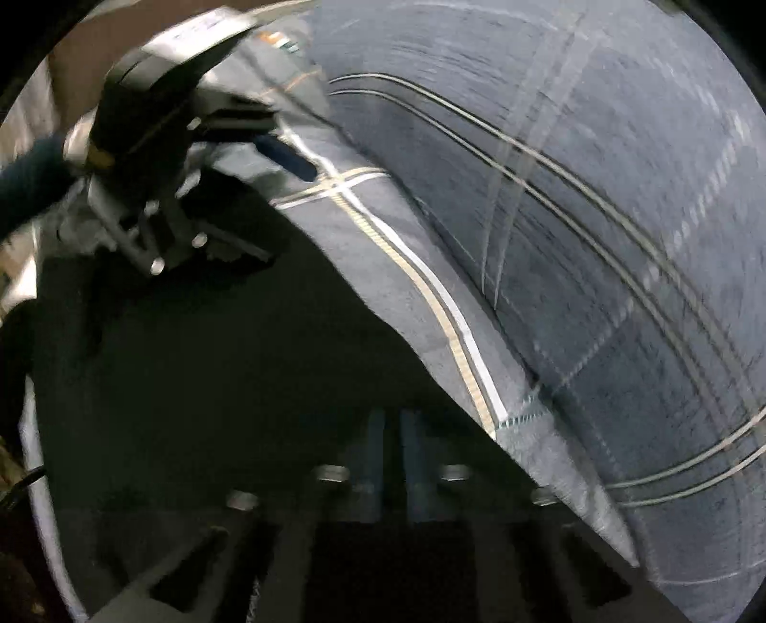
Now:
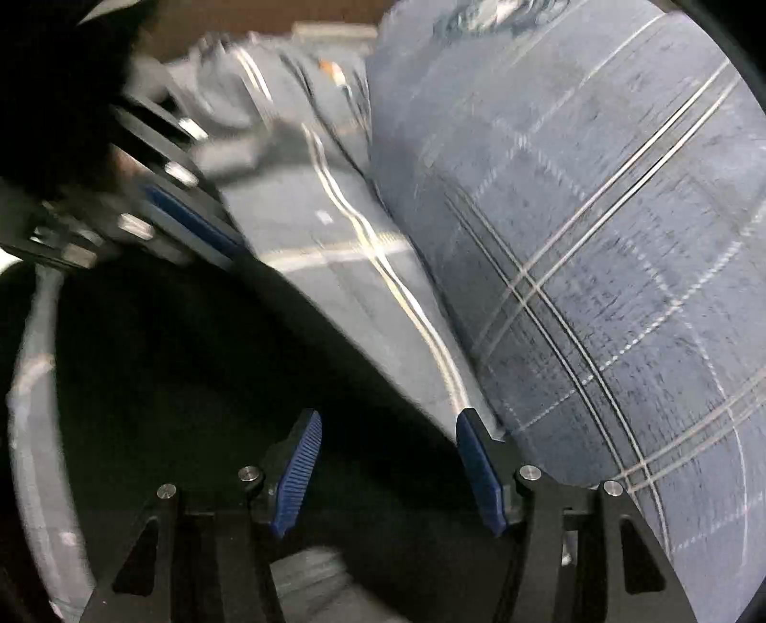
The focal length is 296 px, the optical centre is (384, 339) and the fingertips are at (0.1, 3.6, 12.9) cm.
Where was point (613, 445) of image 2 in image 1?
[711, 393]
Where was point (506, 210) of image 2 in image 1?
[466, 78]
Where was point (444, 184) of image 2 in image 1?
[390, 86]
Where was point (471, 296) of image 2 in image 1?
[458, 204]
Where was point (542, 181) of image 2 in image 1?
[499, 32]
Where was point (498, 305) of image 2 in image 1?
[491, 201]
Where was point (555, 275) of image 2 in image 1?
[555, 129]
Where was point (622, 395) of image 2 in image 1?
[712, 297]
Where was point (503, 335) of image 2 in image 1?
[508, 241]
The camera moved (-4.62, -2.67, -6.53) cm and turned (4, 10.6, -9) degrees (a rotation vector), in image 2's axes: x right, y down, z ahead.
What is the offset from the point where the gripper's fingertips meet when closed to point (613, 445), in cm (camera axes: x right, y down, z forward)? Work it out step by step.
Same point in image 1: (711, 393)
Lens distortion: too large to triangulate
Estimated depth ≈ 13.5 cm
Right of the camera ≈ 14.3 cm
Down from the camera ≈ 6.6 cm
From the fingertips = (right, down, depth) − fingertips = (14.3, 6.6, 13.5) − (0.1, 3.6, 12.9) = (14.2, 3.0, 0.6) cm
If I closed now, would that point be between the fingertips? no
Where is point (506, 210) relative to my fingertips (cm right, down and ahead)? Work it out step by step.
Same point in image 1: (466, 78)
Lens distortion: too large to triangulate
Estimated depth ≈ 18.3 cm
Right of the camera ≈ 8.7 cm
Down from the camera ≈ -9.2 cm
From the fingertips = (right, down, depth) − fingertips = (8.7, -9.2, 18.3) − (0.1, 3.6, 12.9) = (8.6, -12.8, 5.4) cm
If I closed now, would that point be between the fingertips? no
